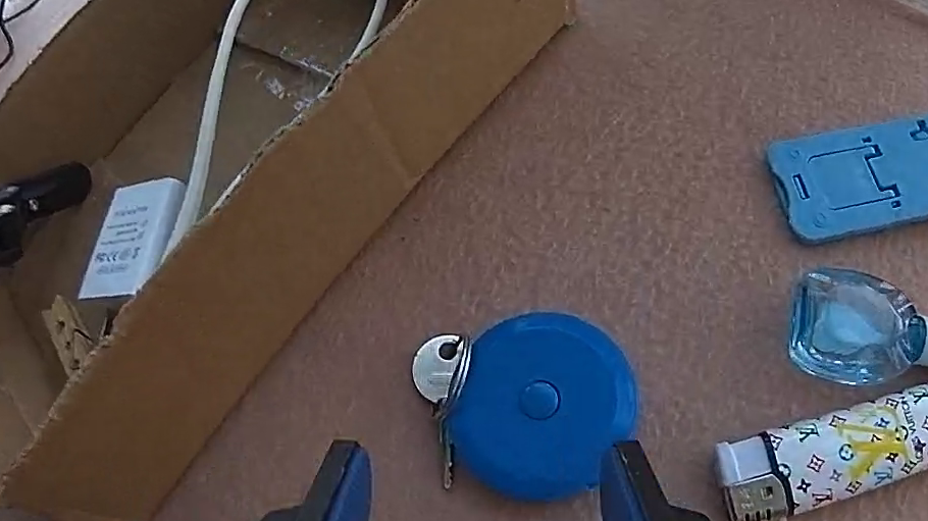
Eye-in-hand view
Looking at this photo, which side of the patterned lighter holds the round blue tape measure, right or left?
Left.

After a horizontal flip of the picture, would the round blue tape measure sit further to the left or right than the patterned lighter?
Right.

